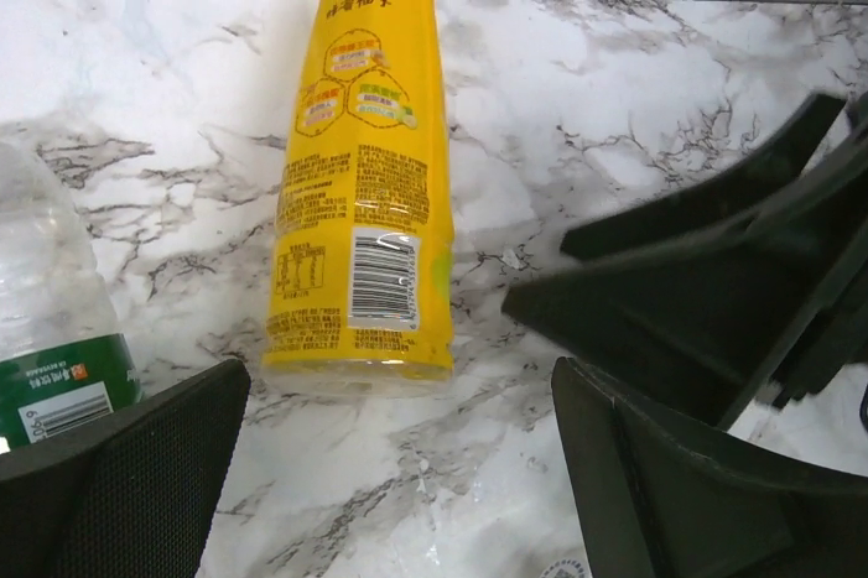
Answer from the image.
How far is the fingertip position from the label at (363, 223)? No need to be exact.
Approximately 50 mm
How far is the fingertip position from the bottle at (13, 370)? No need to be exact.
Approximately 101 mm
